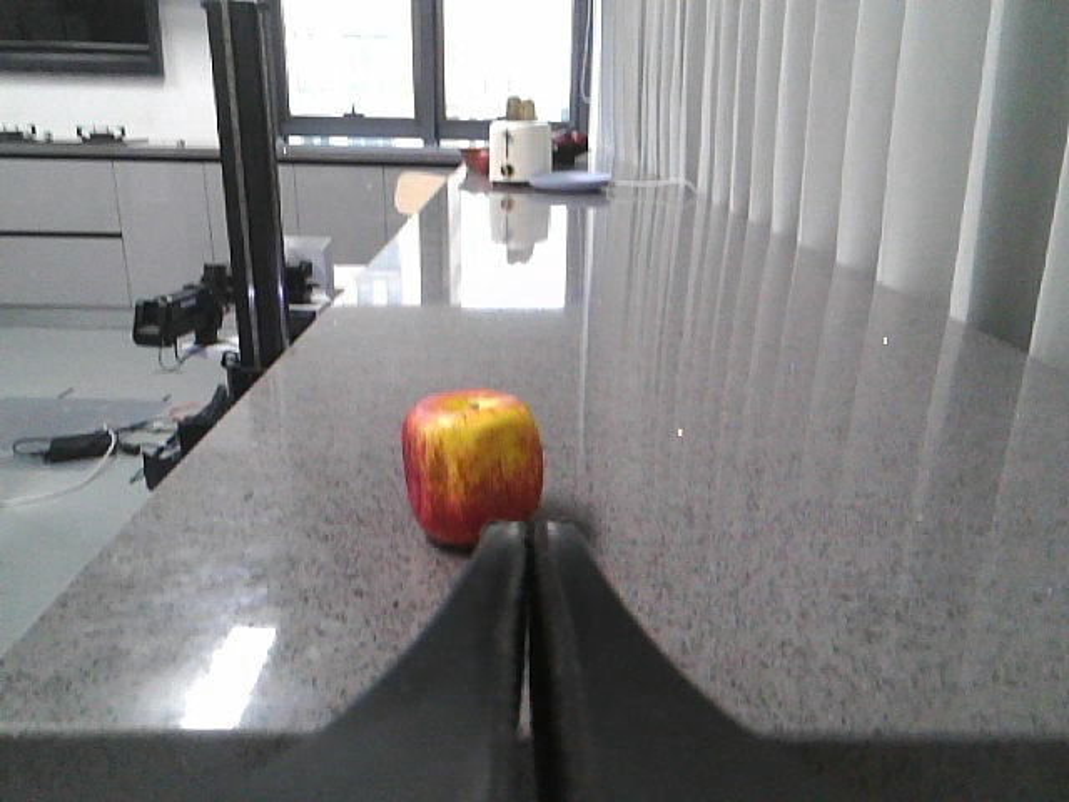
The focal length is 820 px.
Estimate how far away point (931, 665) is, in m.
0.300
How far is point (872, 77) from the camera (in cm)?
99.4
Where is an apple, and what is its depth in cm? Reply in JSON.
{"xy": [473, 466], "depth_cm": 36.8}
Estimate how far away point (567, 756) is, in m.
0.068
